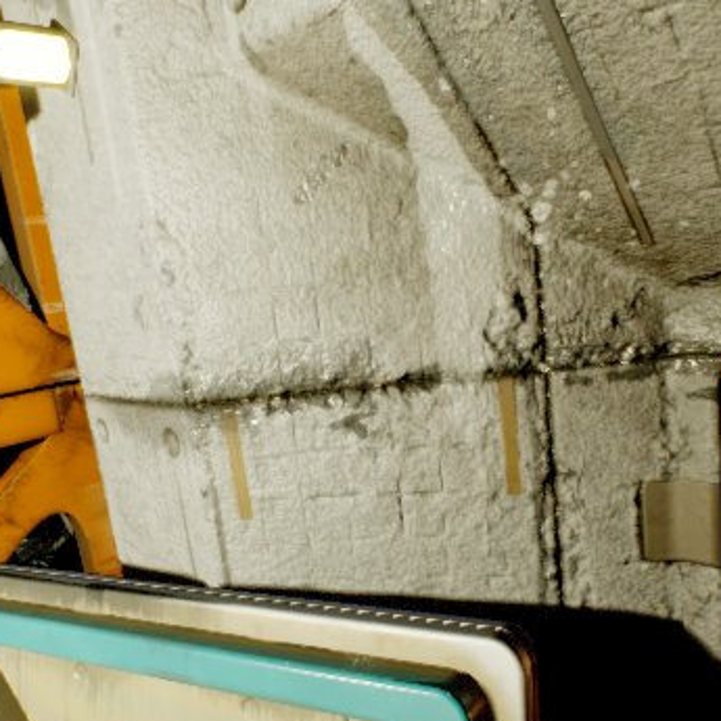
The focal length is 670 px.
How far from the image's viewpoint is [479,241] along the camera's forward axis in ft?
4.81

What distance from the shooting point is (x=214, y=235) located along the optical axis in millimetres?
1537

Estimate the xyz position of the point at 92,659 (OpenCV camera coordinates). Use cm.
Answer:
(-61, 68, 144)

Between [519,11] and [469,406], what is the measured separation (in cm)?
77

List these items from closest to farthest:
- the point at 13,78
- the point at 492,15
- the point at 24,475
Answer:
1. the point at 492,15
2. the point at 13,78
3. the point at 24,475

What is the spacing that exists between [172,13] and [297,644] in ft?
4.46

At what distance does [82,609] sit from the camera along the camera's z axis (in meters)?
1.61

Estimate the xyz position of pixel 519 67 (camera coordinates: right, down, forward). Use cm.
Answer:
(26, -48, 118)

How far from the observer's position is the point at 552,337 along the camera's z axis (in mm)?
1471

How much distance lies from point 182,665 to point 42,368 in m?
1.83

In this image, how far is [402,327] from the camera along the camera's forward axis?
1.51 metres

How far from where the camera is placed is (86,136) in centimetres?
170

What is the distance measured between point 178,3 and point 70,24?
350 mm

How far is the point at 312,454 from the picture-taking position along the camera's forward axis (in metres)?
1.58

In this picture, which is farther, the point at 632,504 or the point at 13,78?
the point at 13,78

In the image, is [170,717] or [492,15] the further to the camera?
[170,717]

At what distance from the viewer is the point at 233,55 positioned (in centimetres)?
145

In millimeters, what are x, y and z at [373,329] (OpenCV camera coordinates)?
(26, -64, 1520)

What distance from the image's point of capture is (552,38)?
1.11m

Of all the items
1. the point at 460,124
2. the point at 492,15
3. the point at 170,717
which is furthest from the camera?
the point at 170,717

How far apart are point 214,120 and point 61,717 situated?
1.47 m

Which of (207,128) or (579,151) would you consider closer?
(579,151)

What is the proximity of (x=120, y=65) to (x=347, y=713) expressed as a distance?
4.69ft
